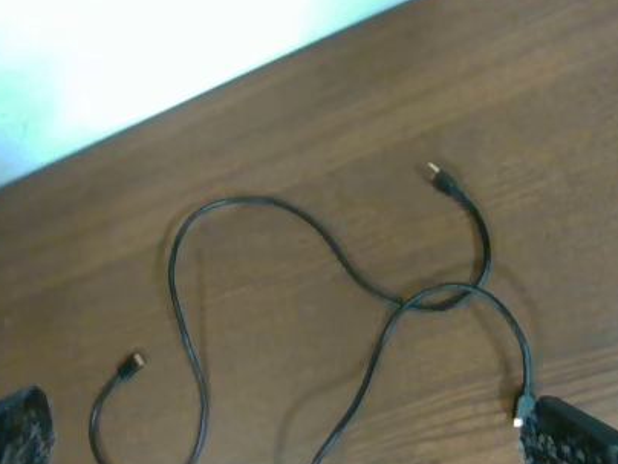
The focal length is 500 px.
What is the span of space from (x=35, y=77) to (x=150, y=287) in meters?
0.233

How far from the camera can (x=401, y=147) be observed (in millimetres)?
490

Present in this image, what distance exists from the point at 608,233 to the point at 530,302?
0.287ft

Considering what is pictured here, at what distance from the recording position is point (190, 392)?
473 mm

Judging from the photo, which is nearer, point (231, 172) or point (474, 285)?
point (474, 285)

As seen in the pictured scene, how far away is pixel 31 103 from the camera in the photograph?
505 millimetres

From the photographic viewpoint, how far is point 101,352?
1.674ft

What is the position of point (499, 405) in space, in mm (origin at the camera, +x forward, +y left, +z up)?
(405, -156, -142)

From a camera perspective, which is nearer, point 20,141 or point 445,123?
point 445,123

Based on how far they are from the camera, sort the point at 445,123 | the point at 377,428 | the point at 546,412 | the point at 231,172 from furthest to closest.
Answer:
the point at 231,172 > the point at 445,123 > the point at 377,428 > the point at 546,412

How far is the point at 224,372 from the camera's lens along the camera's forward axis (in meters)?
0.471

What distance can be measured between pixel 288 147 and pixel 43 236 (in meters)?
0.307

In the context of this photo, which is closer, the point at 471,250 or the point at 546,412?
the point at 546,412

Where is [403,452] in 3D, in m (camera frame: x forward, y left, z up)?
(0.412, -0.079, -0.185)

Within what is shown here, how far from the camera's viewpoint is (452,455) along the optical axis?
1.321ft

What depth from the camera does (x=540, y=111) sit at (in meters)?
0.466

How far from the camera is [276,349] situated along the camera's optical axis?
18.30 inches

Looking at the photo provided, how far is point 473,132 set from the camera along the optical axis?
476 mm

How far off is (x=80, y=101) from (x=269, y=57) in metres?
0.209

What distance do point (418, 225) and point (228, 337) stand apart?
0.689 feet

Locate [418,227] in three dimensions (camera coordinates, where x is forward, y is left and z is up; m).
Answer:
(0.464, -0.101, 0.004)

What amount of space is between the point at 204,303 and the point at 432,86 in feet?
1.032

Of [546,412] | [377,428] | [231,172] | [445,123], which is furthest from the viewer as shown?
[231,172]
